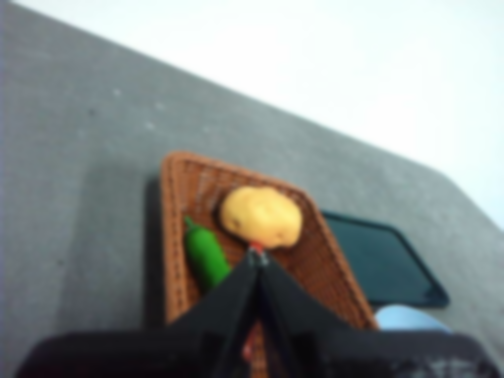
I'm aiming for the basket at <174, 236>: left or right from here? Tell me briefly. My answer: left.
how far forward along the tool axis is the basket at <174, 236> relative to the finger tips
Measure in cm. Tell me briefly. About 13.5 cm, forward only.
